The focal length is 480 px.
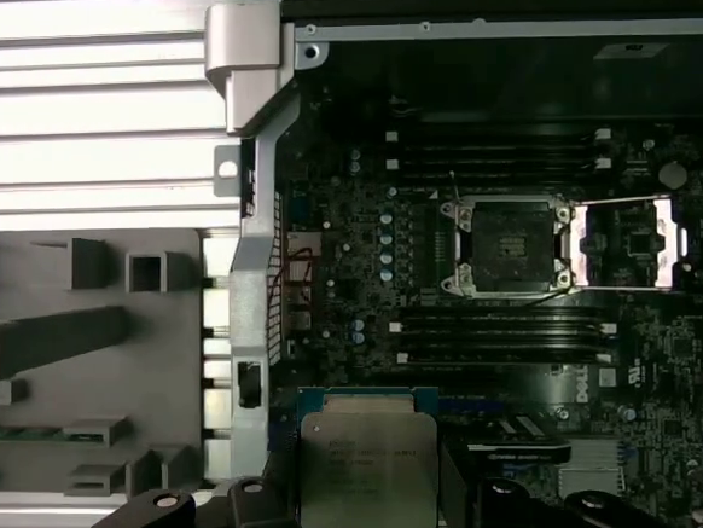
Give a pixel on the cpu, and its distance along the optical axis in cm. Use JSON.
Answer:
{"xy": [366, 473], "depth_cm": 14.9}

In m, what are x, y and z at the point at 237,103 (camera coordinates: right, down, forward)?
(-0.051, -0.071, 0.211)

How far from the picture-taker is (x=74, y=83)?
38.4 centimetres

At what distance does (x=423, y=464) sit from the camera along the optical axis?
149mm

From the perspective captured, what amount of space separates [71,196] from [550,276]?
0.378m

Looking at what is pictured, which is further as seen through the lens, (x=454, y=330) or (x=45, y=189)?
(x=45, y=189)

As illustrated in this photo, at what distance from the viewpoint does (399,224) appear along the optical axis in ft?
1.163

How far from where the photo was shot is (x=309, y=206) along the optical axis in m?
0.356

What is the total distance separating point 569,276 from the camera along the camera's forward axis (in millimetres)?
344

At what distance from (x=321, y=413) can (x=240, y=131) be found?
5.17 inches

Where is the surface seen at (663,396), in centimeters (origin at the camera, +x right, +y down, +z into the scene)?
(22.6, 9.6, 34.9)

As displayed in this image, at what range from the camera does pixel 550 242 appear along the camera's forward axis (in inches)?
13.74

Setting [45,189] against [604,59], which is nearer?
[604,59]

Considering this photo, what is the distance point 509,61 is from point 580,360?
0.217m

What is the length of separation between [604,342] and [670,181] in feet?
0.410

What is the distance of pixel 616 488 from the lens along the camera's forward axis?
0.345 metres

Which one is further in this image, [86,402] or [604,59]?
[86,402]

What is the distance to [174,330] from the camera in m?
0.372
